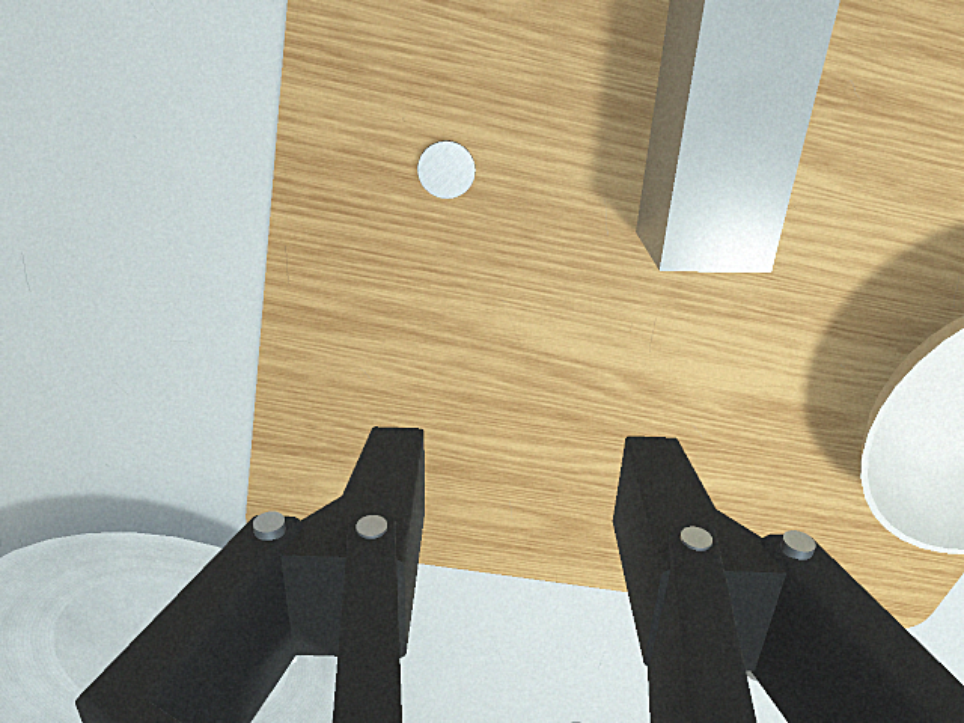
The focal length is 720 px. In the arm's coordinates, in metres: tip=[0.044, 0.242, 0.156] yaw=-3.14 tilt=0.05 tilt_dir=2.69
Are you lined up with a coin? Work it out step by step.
Coin: pixel (446, 169)
Spot straight below the gripper: (485, 187)
Error right in the picture ≈ -0.017 m
Error up in the picture ≈ 0.008 m
Picture right, in the arm's axes = (cos(yaw), sin(yaw)) = (cos(-3.14), sin(-3.14)) = (-1.000, -0.002)
Picture up, in the arm's axes = (-sin(yaw), cos(yaw)) = (0.002, -1.000)
Move = error right * picture right + error up * picture up = -0.017 * (-1.000, -0.002) + 0.008 * (0.002, -1.000) = (0.017, -0.008) m
New position = tip + move = (0.044, 0.242) + (0.017, -0.008) = (0.061, 0.234) m
Distance to move = sqrt(0.017^2 + (-0.008)^2) = 0.019 m
Lined up (within 0.02 m)? 0.019 < 0.02, so yes
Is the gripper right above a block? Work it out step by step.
Block: pixel (729, 130)
Spot straight below the gripper: (485, 187)
Error right in the picture ≈ 0.082 m
Error up in the picture ≈ 0.035 m
Picture right, in the arm's axes = (cos(yaw), sin(yaw)) = (cos(-3.14), sin(-3.14)) = (-1.000, -0.002)
Picture up, in the arm's axes = (-sin(yaw), cos(yaw)) = (0.002, -1.000)
Move = error right * picture right + error up * picture up = 0.082 * (-1.000, -0.002) + 0.035 * (0.002, -1.000) = (-0.082, -0.035) m
New position = tip + move = (0.044, 0.242) + (-0.082, -0.035) = (-0.038, 0.207) m
Distance to move = sqrt((-0.082)^2 + (-0.035)^2) = 0.089 m
Lined up (within 0.02 m)? 0.089 >= 0.02, so no
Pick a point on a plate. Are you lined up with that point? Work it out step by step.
Plate: pixel (100, 612)
Spot straight below the gripper: (485, 187)
Error right in the picture ≈ -0.215 m
Error up in the picture ≈ -0.255 m
Picture right, in the arm's axes = (cos(yaw), sin(yaw)) = (cos(-3.14), sin(-3.14)) = (-1.000, -0.002)
Picture up, in the arm's axes = (-sin(yaw), cos(yaw)) = (0.002, -1.000)
Move = error right * picture right + error up * picture up = -0.215 * (-1.000, -0.002) + (-0.255) * (0.002, -1.000) = (0.214, 0.255) m
New position = tip + move = (0.044, 0.242) + (0.214, 0.255) = (0.258, 0.497) m
Distance to move = sqrt(0.214^2 + 0.255^2) = 0.333 m
Lined up (within 0.02 m)? 0.333 >= 0.02, so no
